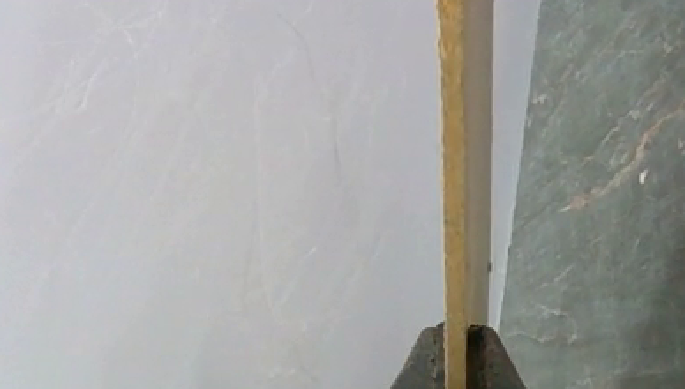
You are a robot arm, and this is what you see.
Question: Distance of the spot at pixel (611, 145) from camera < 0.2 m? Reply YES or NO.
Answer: NO.

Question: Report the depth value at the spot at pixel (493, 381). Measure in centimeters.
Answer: Approx. 10.6 cm.

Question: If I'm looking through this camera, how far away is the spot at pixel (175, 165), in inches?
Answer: Approx. 26.4 in.

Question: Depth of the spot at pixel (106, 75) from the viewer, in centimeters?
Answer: Approx. 66.3 cm.

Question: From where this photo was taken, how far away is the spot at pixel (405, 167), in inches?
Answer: Approx. 28.3 in.

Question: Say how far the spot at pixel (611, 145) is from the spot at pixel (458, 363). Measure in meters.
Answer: Approx. 0.452 m.

